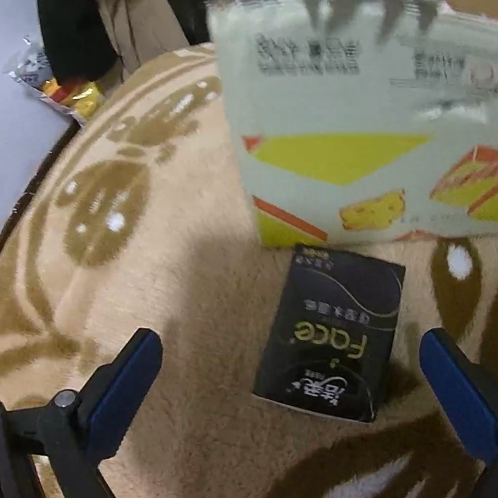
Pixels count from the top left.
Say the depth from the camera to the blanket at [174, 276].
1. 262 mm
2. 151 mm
2.
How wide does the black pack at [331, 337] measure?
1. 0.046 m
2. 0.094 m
1.
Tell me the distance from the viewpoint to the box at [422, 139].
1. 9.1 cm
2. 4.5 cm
1.
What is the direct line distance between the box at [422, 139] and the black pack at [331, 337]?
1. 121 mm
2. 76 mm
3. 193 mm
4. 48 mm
2.
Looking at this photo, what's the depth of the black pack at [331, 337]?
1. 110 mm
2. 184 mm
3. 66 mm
1.
